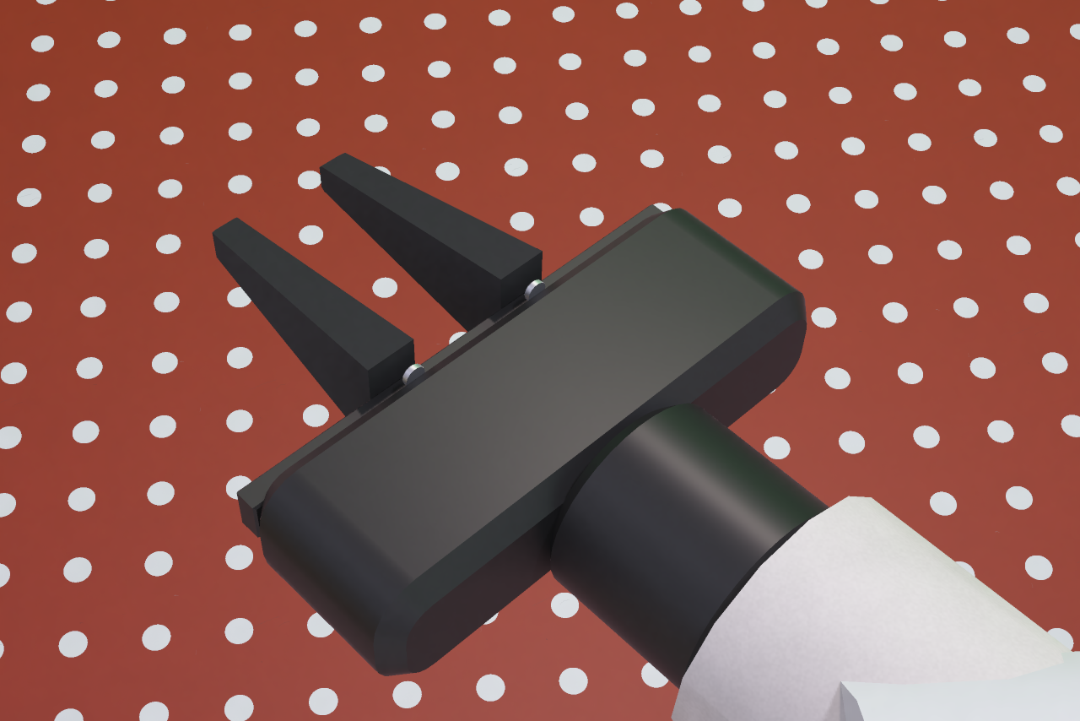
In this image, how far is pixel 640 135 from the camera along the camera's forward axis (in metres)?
1.416

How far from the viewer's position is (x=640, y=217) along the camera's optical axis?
0.384 m

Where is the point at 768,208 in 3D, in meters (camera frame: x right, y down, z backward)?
(0.184, -0.122, -1.376)

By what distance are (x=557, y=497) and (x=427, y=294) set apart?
1.006 meters

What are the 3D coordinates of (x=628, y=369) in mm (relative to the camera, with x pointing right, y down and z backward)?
(18, 2, -343)

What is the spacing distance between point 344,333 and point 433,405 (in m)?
0.028

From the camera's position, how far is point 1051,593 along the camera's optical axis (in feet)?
3.917

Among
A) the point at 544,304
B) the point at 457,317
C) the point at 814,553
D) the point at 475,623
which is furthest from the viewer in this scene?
the point at 457,317

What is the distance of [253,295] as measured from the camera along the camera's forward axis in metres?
0.377

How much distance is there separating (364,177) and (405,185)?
0.034 ft

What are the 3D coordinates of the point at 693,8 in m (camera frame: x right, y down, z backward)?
(0.135, -0.309, -1.497)

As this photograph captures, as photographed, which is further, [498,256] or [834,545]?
[498,256]

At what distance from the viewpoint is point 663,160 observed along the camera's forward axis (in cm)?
140.2

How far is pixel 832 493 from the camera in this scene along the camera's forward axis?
1234 millimetres

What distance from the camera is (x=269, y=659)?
115.7 centimetres

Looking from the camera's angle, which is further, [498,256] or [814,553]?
[498,256]

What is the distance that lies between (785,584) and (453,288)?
4.56 inches

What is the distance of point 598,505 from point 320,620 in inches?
34.76

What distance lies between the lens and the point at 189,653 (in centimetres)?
115.8

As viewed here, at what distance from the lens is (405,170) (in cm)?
139.1

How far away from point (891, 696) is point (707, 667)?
0.036 metres

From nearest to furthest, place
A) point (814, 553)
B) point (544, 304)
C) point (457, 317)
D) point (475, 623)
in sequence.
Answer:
point (814, 553) < point (475, 623) < point (544, 304) < point (457, 317)
